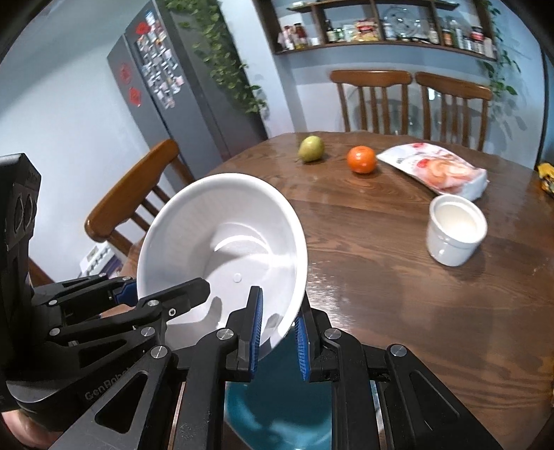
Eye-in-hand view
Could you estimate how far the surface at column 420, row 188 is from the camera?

Around 33.3 centimeters.

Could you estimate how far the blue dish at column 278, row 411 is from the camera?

Around 15.6 centimeters.

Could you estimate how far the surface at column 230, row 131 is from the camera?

Around 124.7 centimeters.

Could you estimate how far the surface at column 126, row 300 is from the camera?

Around 11.7 centimeters.

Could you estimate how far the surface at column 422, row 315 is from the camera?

Around 19.1 centimeters.

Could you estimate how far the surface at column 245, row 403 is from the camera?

Around 16.8 centimeters.

